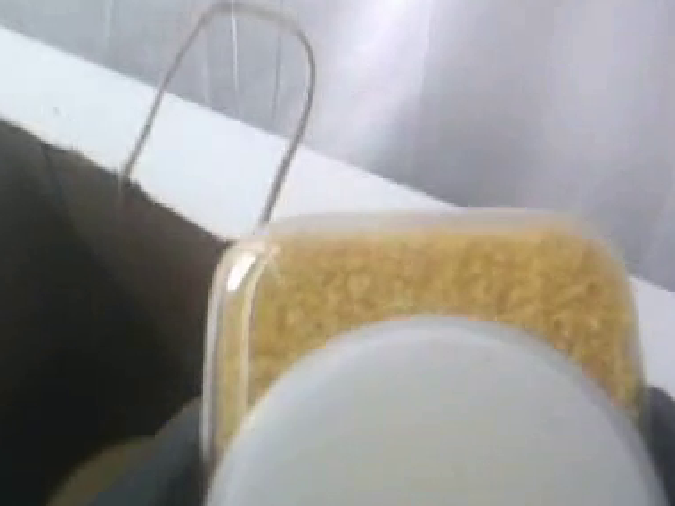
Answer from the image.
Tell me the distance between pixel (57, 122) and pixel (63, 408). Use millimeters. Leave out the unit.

433

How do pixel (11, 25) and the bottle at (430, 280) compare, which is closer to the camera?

bottle at (430, 280)

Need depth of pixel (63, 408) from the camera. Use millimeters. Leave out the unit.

451

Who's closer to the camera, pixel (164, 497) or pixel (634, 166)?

pixel (164, 497)

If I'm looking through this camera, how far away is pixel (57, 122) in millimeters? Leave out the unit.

819

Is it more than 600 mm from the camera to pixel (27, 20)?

Yes

